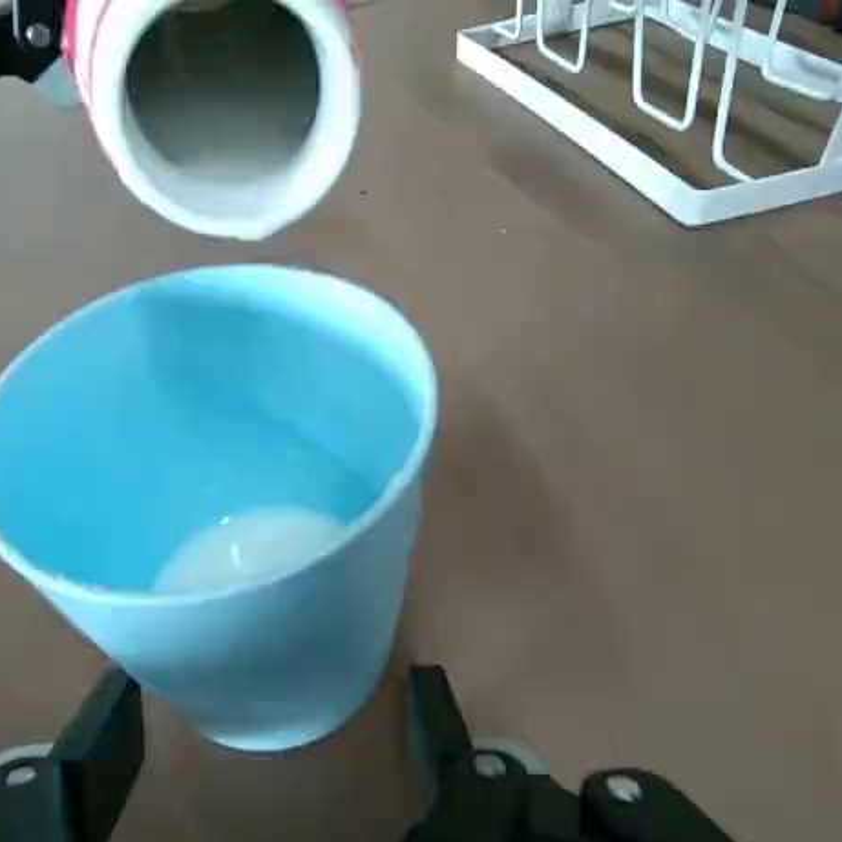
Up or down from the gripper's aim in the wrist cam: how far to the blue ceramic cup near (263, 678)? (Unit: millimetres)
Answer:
21 millimetres up.
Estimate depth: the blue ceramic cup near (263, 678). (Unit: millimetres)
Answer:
Around 113 millimetres.
